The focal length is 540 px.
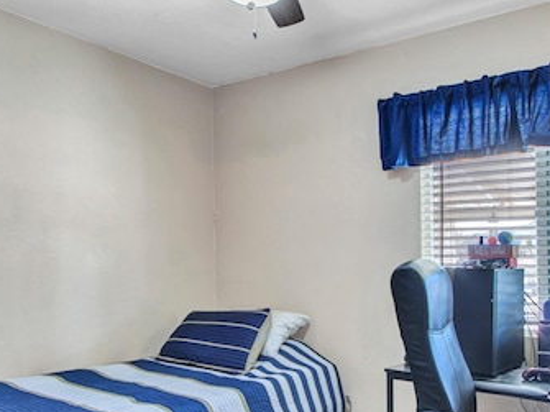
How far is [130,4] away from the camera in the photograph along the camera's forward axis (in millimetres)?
2751

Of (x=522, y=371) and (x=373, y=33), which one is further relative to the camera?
(x=373, y=33)

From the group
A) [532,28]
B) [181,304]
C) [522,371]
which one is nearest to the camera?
[522,371]

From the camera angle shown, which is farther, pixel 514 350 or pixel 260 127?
pixel 260 127

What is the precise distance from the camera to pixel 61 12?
2824 millimetres

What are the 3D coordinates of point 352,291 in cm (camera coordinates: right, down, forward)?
(45, 51, 315)

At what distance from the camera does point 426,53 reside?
306 cm

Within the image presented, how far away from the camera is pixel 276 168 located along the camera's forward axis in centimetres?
355

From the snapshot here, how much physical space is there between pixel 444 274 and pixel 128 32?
2136 mm

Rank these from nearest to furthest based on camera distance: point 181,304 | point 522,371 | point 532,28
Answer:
point 522,371 < point 532,28 < point 181,304

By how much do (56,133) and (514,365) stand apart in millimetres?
2578

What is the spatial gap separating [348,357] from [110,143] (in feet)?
6.16

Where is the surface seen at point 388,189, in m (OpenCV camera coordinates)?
(0.63, -0.08, 3.09)

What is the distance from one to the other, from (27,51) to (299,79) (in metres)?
1.56

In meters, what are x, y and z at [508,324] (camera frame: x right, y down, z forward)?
(1.04, 0.53, 2.39)

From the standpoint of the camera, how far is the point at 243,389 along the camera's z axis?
2.42m

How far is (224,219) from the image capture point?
3.80 m

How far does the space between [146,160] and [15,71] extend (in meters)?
0.89

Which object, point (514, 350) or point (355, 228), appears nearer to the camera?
point (514, 350)

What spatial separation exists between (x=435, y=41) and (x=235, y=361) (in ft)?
6.56

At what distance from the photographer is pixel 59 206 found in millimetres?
2913

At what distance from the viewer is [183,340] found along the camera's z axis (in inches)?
120

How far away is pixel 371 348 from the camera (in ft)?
9.97
